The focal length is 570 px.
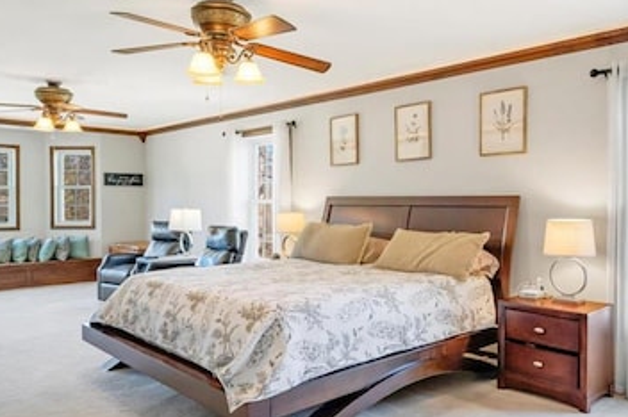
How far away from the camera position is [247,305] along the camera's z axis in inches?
118

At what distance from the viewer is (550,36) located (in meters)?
3.82

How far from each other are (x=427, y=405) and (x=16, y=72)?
450 centimetres

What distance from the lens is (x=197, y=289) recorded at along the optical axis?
11.5 feet

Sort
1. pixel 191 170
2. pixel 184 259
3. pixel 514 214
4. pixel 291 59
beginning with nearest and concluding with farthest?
pixel 291 59 → pixel 514 214 → pixel 184 259 → pixel 191 170

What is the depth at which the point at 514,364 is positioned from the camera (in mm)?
3660

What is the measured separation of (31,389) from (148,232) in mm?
5813

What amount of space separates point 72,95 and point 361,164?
117 inches

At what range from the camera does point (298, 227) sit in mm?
5987

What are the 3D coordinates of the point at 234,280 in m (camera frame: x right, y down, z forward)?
(-0.50, 0.47, 3.79)

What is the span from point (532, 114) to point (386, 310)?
197 cm

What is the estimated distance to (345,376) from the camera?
3.01 metres

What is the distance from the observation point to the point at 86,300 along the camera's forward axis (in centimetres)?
738

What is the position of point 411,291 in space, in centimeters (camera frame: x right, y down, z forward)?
(63, 53, 354)

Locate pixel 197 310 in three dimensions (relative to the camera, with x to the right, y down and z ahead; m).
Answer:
(-0.64, 0.58, 3.29)

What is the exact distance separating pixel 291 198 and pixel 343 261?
1.84m

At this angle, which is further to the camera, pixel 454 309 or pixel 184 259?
pixel 184 259

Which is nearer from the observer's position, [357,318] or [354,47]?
[357,318]

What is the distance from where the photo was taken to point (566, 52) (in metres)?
3.90

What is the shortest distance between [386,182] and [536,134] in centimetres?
163

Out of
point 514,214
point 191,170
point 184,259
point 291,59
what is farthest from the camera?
point 191,170

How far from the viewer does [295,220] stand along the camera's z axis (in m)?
6.00

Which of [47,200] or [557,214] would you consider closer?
[557,214]
